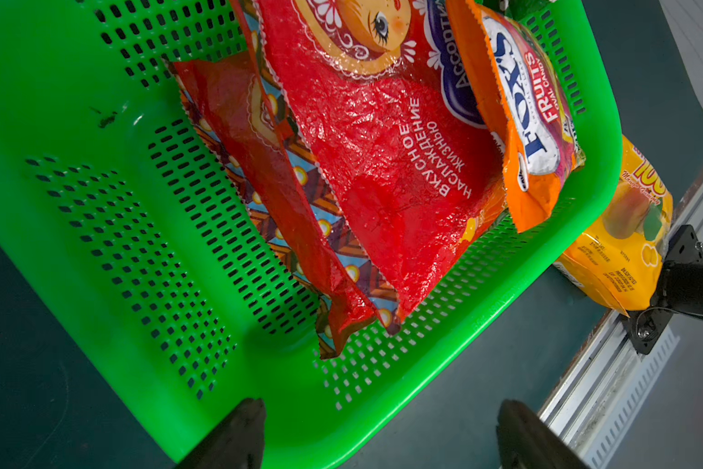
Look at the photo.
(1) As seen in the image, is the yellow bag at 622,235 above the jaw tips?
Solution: Yes.
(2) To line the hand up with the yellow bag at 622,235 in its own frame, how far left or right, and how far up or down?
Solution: The sideways and vertical offset from the gripper's axis to the yellow bag at 622,235 is 23.9 centimetres right and 4.2 centimetres down.
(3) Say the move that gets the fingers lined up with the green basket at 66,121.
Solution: 16.6 centimetres left and 7.0 centimetres up to line up with the green basket at 66,121.
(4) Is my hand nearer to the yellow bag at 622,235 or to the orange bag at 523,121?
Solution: The closer one is the orange bag.
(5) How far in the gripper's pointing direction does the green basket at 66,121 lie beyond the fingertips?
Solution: 10.9 centimetres or so.
